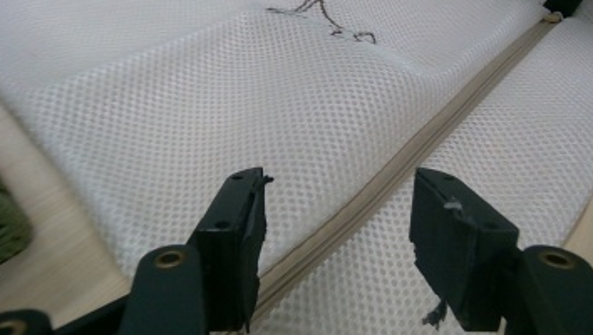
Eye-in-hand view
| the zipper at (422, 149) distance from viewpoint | 19cm |
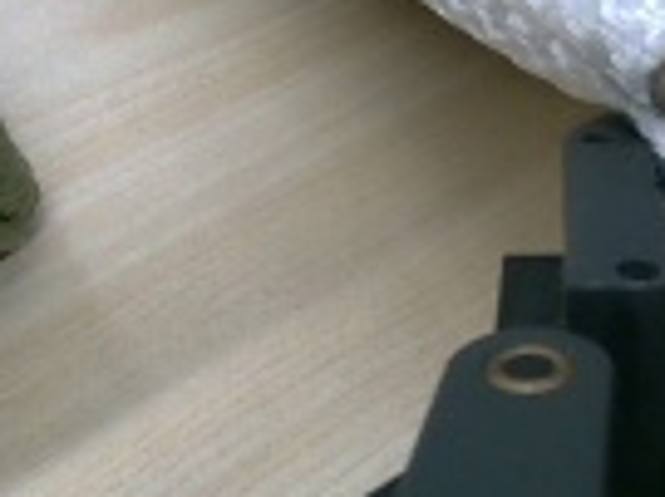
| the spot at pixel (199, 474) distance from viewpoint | 15cm |
